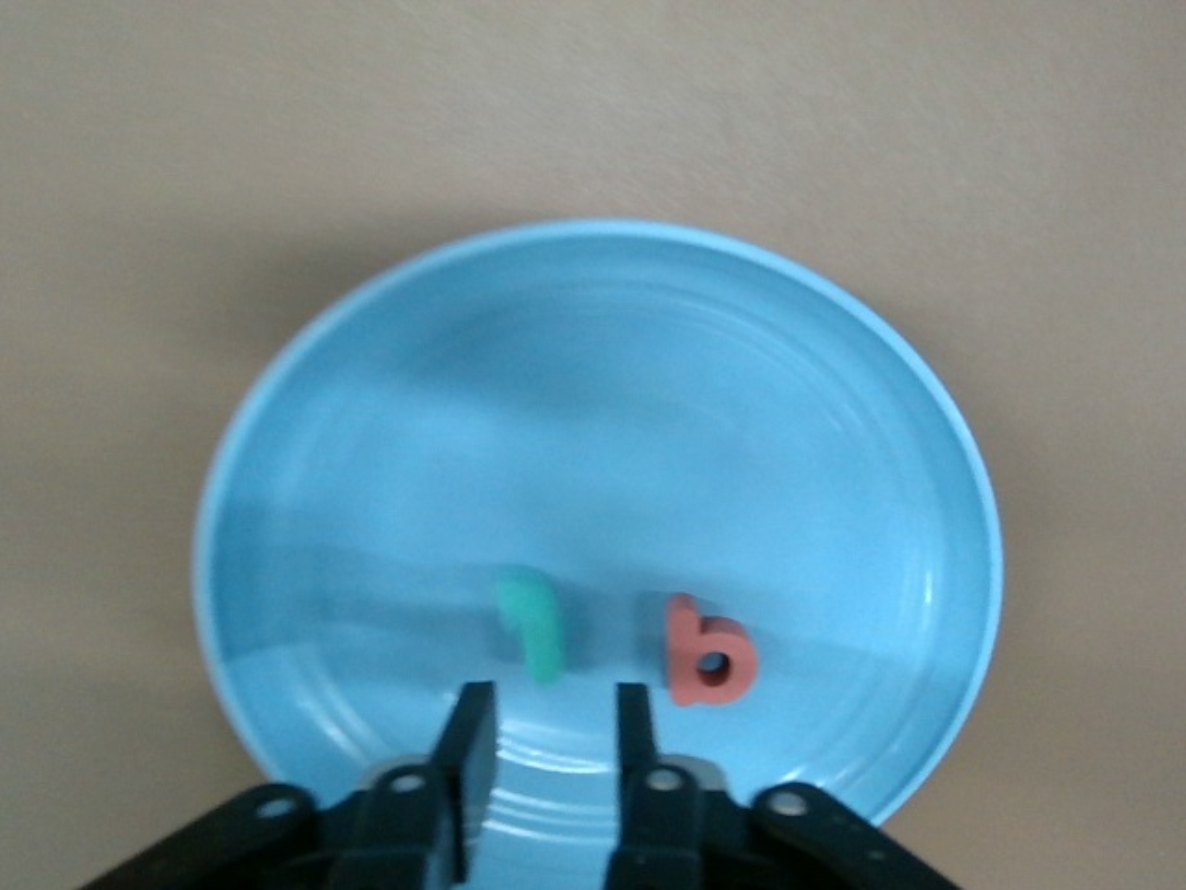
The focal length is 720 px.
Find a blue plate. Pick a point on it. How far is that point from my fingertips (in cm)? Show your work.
Where the fingertips would meet: at (553, 724), depth ≈ 16.4 cm
Blue plate: at (871, 392), depth ≈ 17.3 cm
Forward = object depth - fingertip depth = 17.3 - 16.4 = 0.9 cm
Right of the fingertips ≈ 7.6 cm
Down from the fingertips ≈ -7.7 cm
Total distance = √(forward² + right² + down²) = √(0.9² + 7.6² + (-7.7)²) = 10.9 cm
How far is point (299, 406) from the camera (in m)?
0.17
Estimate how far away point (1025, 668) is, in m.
0.21
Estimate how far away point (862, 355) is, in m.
0.17
